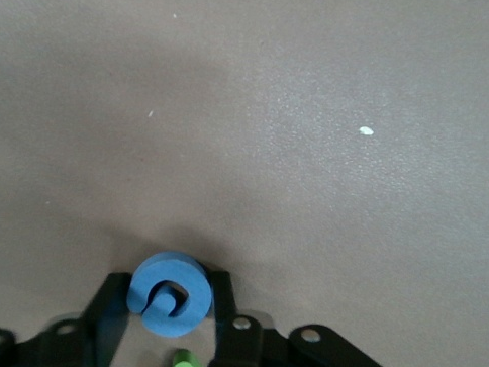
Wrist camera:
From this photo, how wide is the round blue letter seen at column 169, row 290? I'd estimate 1.3 in.
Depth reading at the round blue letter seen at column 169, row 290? Roughly 6.0 in from the viewpoint.
